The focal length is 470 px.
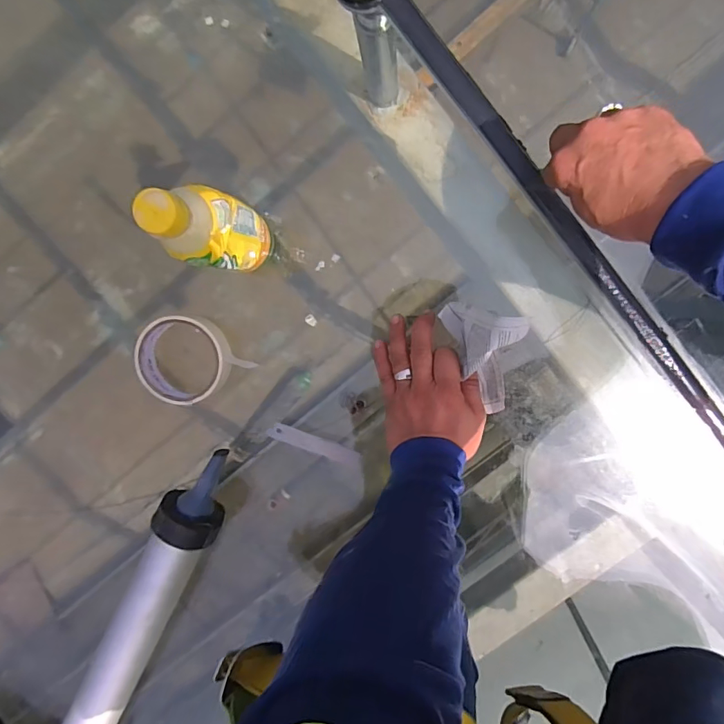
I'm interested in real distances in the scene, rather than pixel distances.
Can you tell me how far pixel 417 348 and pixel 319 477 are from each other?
1.07 m

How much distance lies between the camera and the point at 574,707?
0.43m

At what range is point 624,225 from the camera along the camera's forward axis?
30.3cm

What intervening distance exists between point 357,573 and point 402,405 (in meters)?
0.19

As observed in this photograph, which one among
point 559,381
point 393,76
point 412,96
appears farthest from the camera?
point 559,381

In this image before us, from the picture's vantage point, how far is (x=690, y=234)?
0.854 ft

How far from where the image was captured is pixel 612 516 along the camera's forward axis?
3.145ft

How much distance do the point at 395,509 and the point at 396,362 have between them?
150mm

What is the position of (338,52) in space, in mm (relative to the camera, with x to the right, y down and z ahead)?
(-34, -474, 735)

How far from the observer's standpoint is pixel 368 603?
0.27 metres

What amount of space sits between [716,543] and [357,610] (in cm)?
93.4

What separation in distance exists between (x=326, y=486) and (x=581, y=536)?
0.75 metres

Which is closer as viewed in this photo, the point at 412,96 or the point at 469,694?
the point at 469,694

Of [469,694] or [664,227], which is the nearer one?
[664,227]

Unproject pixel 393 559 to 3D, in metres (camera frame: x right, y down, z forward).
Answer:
(0.021, 0.133, 0.310)

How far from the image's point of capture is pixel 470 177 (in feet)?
2.42

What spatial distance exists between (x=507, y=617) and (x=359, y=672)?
92.9cm

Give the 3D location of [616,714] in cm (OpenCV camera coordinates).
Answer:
(25.0, 34.7, 43.3)

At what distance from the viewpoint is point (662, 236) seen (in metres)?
0.28

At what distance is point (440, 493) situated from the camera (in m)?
0.39

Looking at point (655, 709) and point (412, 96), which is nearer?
point (655, 709)

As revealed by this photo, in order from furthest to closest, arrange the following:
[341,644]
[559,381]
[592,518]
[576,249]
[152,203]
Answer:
[592,518], [559,381], [576,249], [152,203], [341,644]

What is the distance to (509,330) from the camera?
0.39 metres
